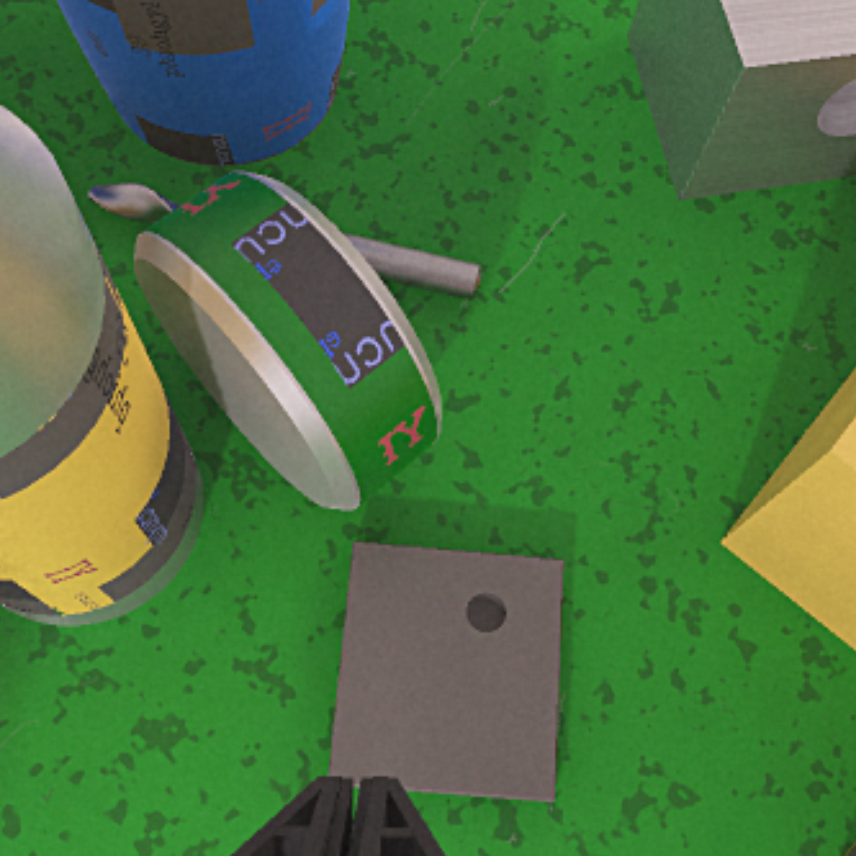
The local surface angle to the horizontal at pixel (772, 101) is 90 deg.
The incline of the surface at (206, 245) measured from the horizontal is 19 deg.
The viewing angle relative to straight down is 21 deg.
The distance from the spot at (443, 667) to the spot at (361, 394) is 3.3 in.
